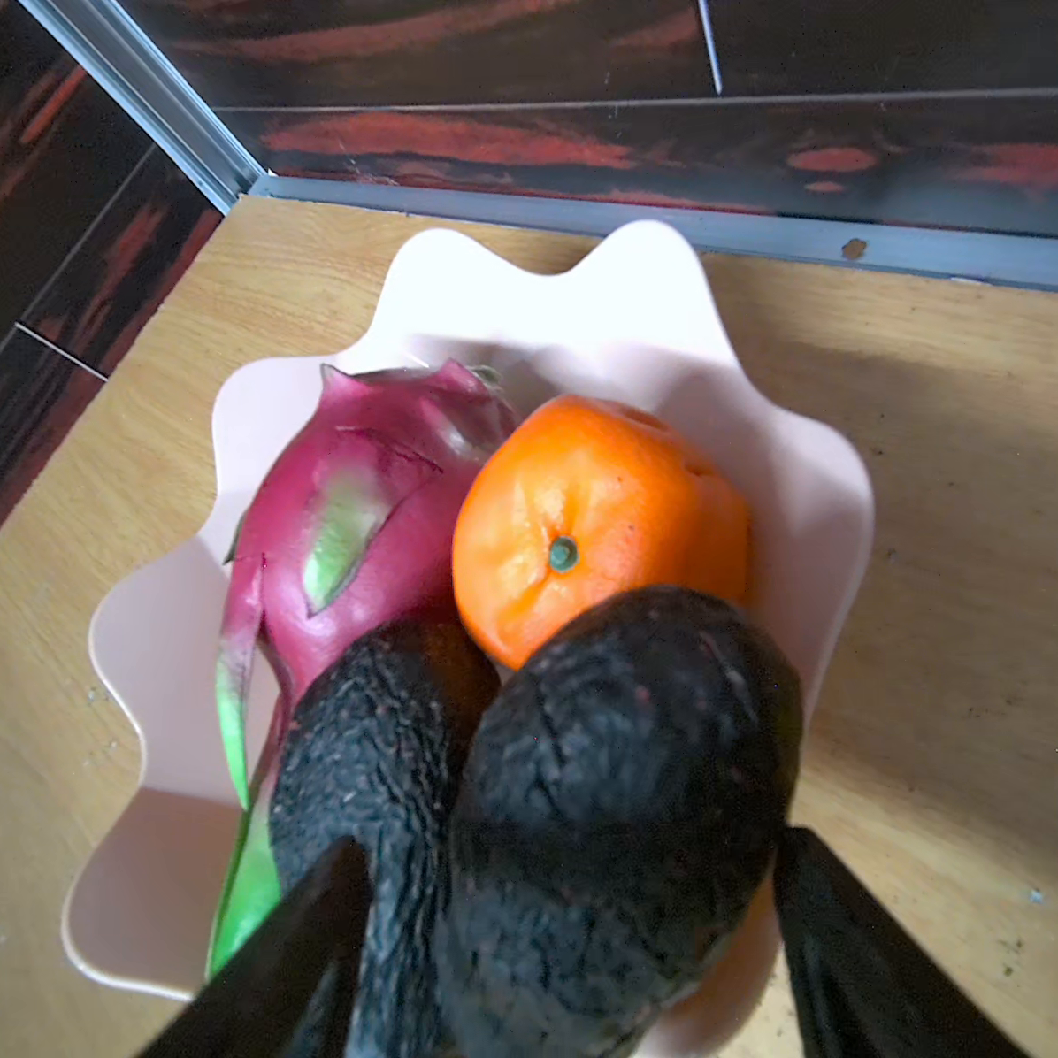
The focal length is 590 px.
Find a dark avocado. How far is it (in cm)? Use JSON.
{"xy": [632, 768], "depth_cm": 8.6}
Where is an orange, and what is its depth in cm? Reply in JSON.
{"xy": [602, 510], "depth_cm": 12.3}
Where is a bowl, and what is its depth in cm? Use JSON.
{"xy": [614, 329], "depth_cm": 19.7}
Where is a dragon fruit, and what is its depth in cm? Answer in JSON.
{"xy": [343, 540], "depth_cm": 15.3}
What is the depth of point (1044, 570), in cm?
16.6
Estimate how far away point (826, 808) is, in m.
0.164
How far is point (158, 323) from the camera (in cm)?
43.6
